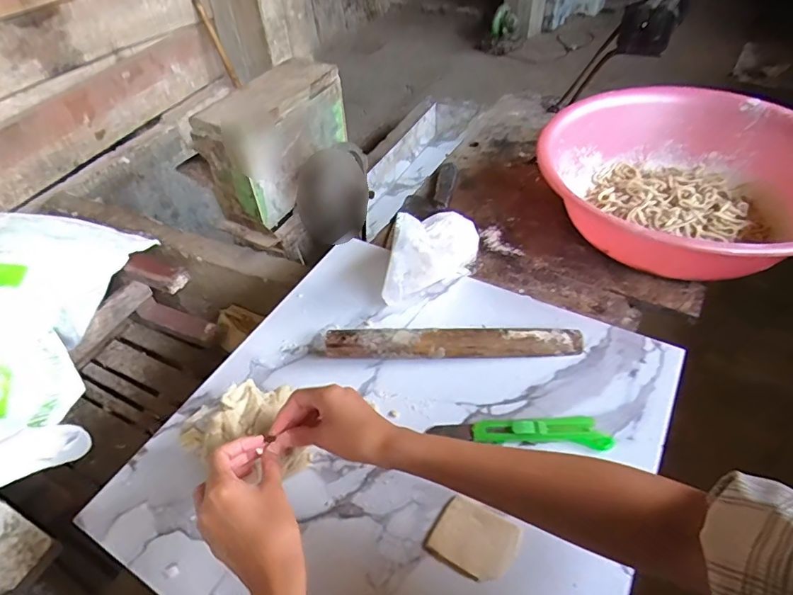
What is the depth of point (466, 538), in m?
0.441
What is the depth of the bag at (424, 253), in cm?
64.5
